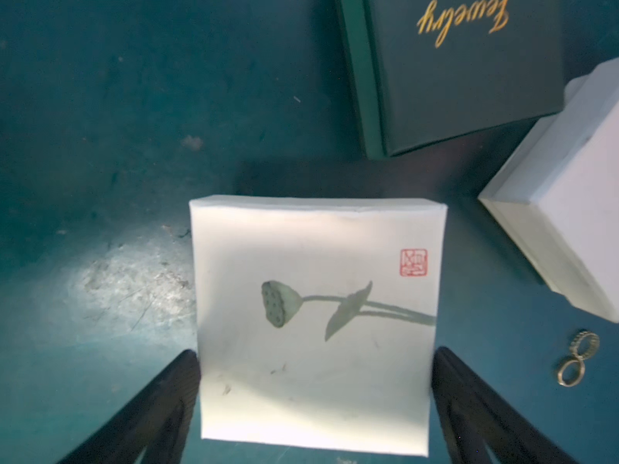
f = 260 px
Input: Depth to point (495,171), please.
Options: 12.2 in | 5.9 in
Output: 5.9 in
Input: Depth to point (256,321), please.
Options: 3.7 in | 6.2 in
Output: 3.7 in
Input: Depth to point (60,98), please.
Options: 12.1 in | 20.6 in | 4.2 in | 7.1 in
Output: 4.2 in
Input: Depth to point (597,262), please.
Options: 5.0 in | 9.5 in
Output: 5.0 in
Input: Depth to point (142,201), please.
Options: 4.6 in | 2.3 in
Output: 4.6 in
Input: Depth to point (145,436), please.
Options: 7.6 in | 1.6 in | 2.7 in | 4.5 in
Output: 2.7 in
